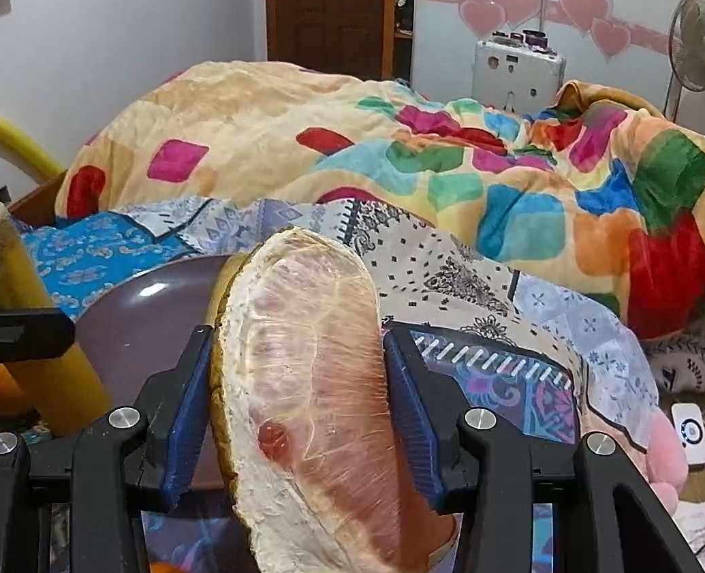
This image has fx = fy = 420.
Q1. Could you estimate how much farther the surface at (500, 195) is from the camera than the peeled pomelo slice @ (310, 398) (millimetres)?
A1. 421 millimeters.

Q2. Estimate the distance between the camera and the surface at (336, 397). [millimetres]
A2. 102 millimeters.

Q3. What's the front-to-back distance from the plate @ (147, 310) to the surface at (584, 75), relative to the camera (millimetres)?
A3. 1302 millimeters.

